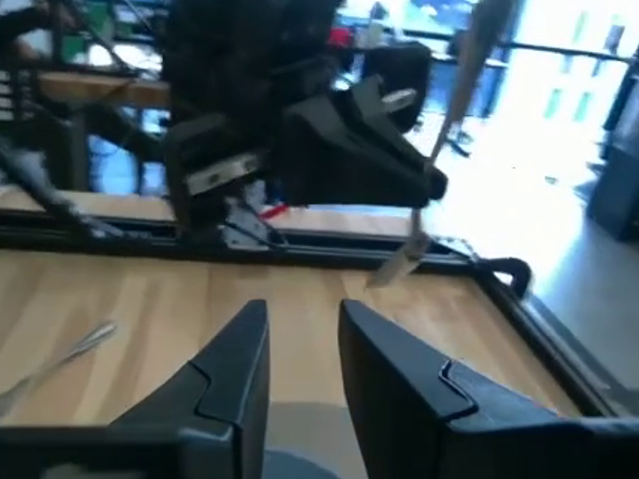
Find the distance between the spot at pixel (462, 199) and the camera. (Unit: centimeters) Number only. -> 340.6
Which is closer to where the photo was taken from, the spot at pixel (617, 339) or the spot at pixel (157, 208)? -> spot at pixel (157, 208)
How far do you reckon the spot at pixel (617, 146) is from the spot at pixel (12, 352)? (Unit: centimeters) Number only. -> 361.7
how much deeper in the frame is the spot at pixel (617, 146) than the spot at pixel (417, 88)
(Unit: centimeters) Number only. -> 293.5
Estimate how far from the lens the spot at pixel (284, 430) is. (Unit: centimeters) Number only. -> 38.9
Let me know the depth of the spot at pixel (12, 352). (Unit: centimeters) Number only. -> 40.7
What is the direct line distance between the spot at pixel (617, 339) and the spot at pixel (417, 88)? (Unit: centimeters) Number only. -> 226.2
